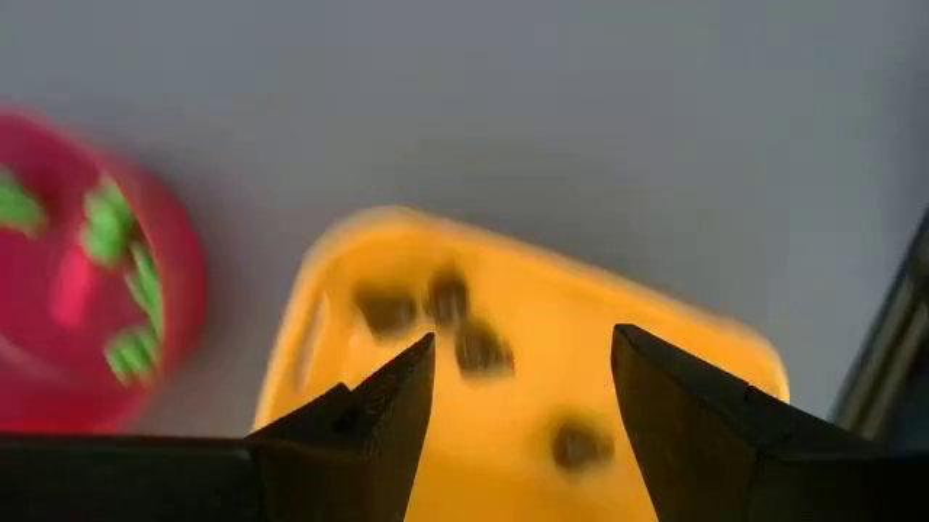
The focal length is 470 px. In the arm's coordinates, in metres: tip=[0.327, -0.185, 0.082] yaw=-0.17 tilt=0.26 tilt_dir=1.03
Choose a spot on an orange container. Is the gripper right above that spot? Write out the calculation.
Orange container: at (508, 334)
Going straight down, the gripper lands at: (474, 291)
Error right in the picture ~ 0.013 m
Error up in the picture ~ -0.018 m
Picture right, in the arm's axes = (cos(yaw), sin(yaw)) = (cos(-0.17), sin(-0.17)) = (0.986, -0.169)
Picture up, in the arm's axes = (-sin(yaw), cos(yaw)) = (0.169, 0.986)
Move = error right * picture right + error up * picture up = 0.013 * (0.986, -0.169) + (-0.018) * (0.169, 0.986) = (0.010, -0.020) m
New position = tip + move = (0.327, -0.185) + (0.010, -0.020) = (0.337, -0.205) m
Distance to move = sqrt(0.010**2 + (-0.020)**2) = 0.022 m
Lined up (within 0.02 m)? 0.022 >= 0.02, so no
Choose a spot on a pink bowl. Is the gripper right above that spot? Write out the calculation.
Pink bowl: at (87, 276)
Going straight down, the gripper lands at: (474, 291)
Error right in the picture ~ -0.156 m
Error up in the picture ~ 0.008 m
Picture right, in the arm's axes = (cos(yaw), sin(yaw)) = (cos(-0.17), sin(-0.17)) = (0.986, -0.169)
Picture up, in the arm's axes = (-sin(yaw), cos(yaw)) = (0.169, 0.986)
Move = error right * picture right + error up * picture up = -0.156 * (0.986, -0.169) + 0.008 * (0.169, 0.986) = (-0.152, 0.034) m
New position = tip + move = (0.327, -0.185) + (-0.152, 0.034) = (0.175, -0.151) m
Distance to move = sqrt((-0.152)**2 + 0.034**2) = 0.156 m
Lined up (within 0.02 m)? 0.156 >= 0.02, so no
